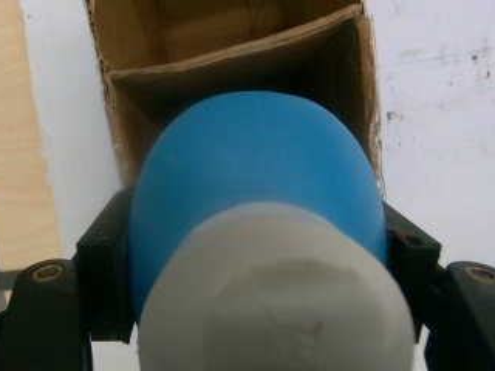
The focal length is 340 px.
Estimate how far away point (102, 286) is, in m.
0.081
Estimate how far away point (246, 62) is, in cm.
14.1
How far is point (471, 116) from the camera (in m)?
0.269
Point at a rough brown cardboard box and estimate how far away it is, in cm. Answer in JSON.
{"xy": [314, 31], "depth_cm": 12.2}
